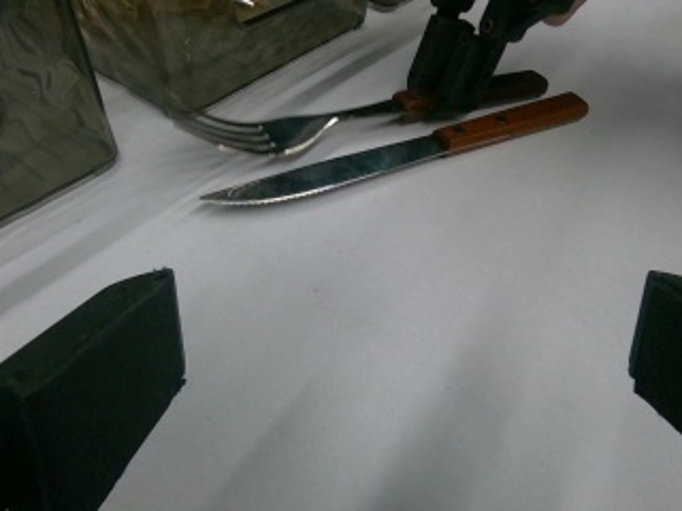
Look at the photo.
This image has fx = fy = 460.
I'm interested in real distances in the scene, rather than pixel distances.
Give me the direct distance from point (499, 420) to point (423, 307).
43 mm

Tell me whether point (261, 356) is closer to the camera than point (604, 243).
yes

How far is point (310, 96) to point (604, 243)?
152 mm

